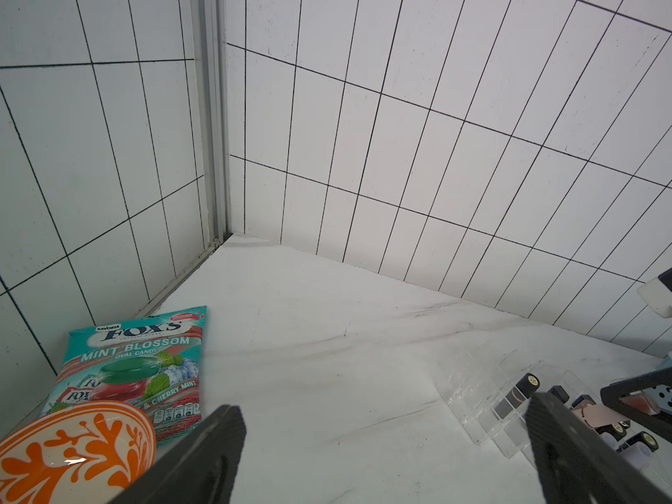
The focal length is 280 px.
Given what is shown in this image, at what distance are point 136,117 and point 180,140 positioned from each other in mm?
76

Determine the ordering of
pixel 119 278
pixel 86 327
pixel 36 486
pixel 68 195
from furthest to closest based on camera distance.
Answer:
pixel 119 278
pixel 86 327
pixel 68 195
pixel 36 486

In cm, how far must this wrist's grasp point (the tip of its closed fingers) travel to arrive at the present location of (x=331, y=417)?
27.6

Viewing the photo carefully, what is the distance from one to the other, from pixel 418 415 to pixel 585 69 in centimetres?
49.1

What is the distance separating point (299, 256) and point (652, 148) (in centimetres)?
59.5

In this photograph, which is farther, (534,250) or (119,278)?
(534,250)

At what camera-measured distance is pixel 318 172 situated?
19.87 inches

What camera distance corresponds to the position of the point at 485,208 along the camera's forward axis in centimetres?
46.8

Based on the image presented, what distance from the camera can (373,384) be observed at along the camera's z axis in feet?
1.230

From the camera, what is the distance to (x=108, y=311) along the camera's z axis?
41.3 centimetres

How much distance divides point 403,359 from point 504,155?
13.33 inches

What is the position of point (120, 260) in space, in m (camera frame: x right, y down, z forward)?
(-0.283, 0.011, 0.415)

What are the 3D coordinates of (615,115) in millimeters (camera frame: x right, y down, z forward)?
(405, -186, 365)

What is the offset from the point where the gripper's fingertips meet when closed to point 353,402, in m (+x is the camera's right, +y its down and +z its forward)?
(0.013, 0.126, 0.260)

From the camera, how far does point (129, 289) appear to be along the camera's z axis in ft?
1.437

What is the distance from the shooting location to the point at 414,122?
16.86 inches

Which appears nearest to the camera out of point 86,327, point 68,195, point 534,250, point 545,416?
point 545,416

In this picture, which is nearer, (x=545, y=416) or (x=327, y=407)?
(x=545, y=416)

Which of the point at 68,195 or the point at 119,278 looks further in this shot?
the point at 119,278

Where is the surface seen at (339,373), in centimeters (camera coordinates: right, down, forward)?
(0.7, 15.3, 38.0)

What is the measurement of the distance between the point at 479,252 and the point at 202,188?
511 mm

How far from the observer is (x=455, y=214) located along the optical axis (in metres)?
0.483

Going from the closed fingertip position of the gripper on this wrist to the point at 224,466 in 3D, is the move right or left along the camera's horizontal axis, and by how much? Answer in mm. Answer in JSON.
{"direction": "left", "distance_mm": 44}

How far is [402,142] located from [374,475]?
0.420 m

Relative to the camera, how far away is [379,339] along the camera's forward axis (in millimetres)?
436

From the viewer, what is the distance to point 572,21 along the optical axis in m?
0.332

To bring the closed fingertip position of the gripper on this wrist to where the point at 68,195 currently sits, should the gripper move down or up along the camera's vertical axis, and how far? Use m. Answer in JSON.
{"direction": "up", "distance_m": 0.106}
